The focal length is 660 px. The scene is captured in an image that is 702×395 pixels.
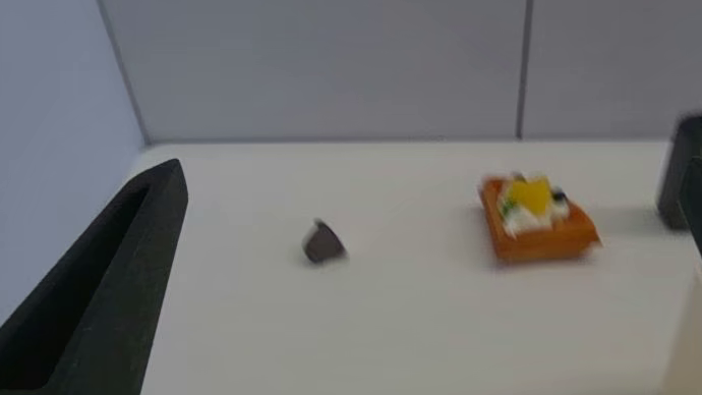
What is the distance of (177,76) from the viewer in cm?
68.5

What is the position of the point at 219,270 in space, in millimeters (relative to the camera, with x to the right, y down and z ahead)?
(-111, 62, 564)

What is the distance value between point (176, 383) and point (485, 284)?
24.5cm

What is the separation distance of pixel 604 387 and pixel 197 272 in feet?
1.101

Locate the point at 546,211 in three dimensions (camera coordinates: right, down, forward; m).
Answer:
(0.158, 0.011, 0.520)

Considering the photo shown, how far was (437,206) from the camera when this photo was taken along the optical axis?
60.3cm

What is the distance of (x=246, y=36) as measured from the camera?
0.647 m

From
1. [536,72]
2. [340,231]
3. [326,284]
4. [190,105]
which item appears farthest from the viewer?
[190,105]

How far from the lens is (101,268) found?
9.5cm

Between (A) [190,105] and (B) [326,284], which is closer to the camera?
(B) [326,284]

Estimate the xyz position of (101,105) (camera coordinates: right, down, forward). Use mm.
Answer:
(-239, -88, 647)

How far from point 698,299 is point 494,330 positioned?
0.543 ft

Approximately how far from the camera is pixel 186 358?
1.614ft

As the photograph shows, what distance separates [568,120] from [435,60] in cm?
15.2

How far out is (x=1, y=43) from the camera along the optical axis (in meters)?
0.509

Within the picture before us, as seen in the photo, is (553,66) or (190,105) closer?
(553,66)

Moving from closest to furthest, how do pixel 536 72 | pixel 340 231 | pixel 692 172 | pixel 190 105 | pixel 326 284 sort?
pixel 692 172 < pixel 326 284 < pixel 340 231 < pixel 536 72 < pixel 190 105

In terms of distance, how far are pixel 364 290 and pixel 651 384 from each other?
222mm

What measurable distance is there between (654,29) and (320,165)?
1.131 ft

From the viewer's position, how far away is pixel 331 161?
0.677 metres

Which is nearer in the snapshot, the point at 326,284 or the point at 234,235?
the point at 326,284

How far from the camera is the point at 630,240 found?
542mm

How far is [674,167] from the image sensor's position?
1.734 feet
